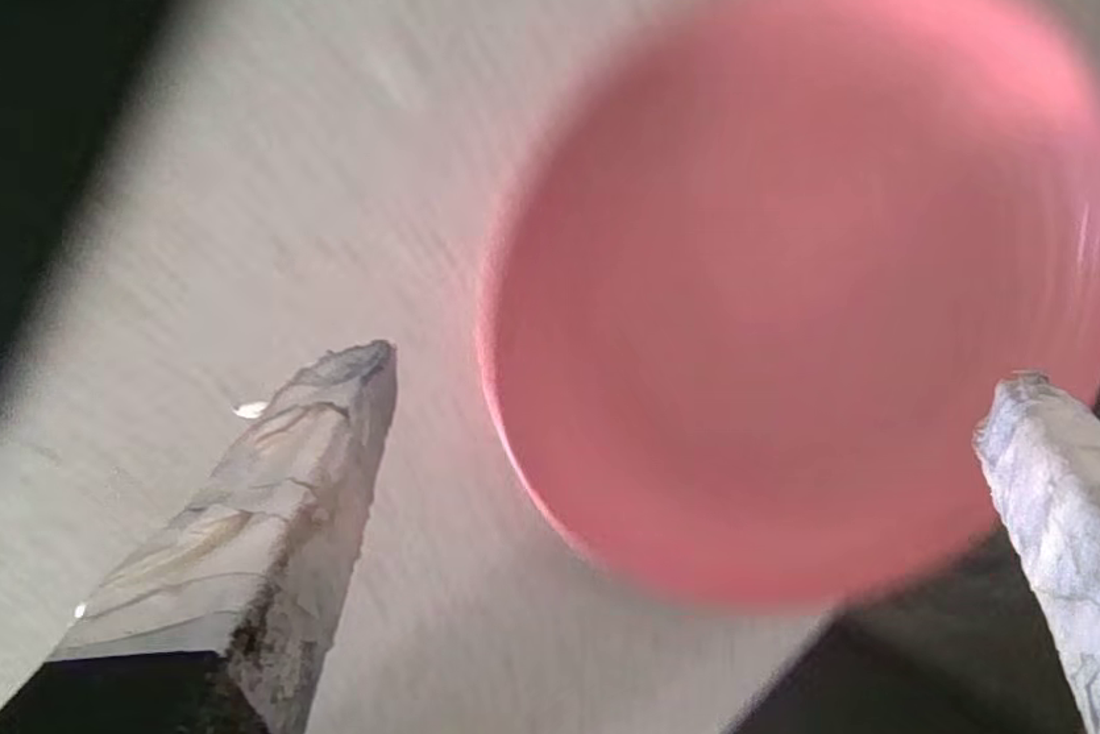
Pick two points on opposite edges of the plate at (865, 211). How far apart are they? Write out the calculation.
Physical size ≈ 22.0 cm
Edge pixels: (584, 553), (1036, 5)
Size in pixels = √((1036 - 584)² + (553 - 5)²) = 710 px
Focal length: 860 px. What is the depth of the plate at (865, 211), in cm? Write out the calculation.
Depth = focal length × physical size / size in pixels = 860 × 22.0 / 710 = 26.6 cm
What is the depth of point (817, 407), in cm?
30.7
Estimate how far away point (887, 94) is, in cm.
26.2
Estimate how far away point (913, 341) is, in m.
0.304
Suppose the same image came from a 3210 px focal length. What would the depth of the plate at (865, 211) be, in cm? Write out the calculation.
Depth = focal length × physical size / size in pixels = 3210 × 22.0 / 710 = 99.5 cm
